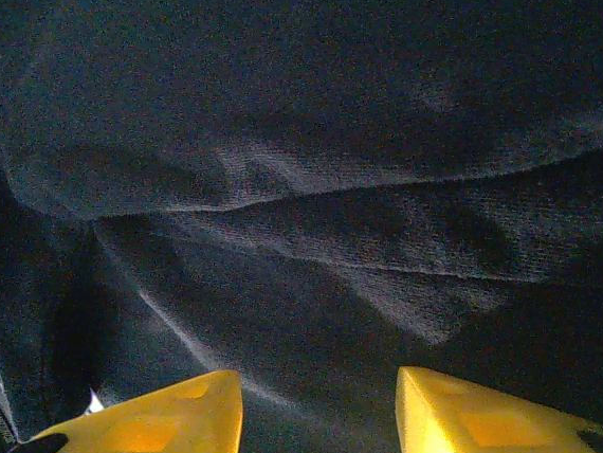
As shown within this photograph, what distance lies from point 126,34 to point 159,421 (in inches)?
4.34

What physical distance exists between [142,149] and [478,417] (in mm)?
102

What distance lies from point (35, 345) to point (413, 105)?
0.149 metres

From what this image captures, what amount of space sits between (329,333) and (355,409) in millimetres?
18

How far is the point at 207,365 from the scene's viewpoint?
0.120m

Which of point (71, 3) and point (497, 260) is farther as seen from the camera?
point (71, 3)

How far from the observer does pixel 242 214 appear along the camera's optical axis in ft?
0.338

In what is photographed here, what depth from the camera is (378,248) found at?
0.270 feet

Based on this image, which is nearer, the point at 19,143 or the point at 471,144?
the point at 471,144

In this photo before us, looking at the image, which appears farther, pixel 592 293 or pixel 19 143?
pixel 19 143

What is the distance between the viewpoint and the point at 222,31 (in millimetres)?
105

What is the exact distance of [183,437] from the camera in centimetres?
6.3

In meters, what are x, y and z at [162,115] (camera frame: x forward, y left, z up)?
(0.113, 0.037, 0.030)

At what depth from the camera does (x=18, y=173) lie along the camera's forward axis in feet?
0.474

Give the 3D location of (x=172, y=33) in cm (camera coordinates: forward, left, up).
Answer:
(11.4, 3.5, 5.2)

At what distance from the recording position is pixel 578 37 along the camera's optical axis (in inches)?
2.48

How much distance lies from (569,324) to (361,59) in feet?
0.201

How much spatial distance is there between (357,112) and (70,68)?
11.2cm

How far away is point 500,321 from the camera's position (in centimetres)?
7.4

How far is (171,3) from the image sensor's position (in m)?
0.114

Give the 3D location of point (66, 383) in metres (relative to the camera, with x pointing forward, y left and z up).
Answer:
(0.155, 0.088, -0.059)

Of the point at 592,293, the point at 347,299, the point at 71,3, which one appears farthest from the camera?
the point at 71,3

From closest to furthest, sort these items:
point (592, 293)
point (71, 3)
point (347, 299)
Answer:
point (592, 293) < point (347, 299) < point (71, 3)
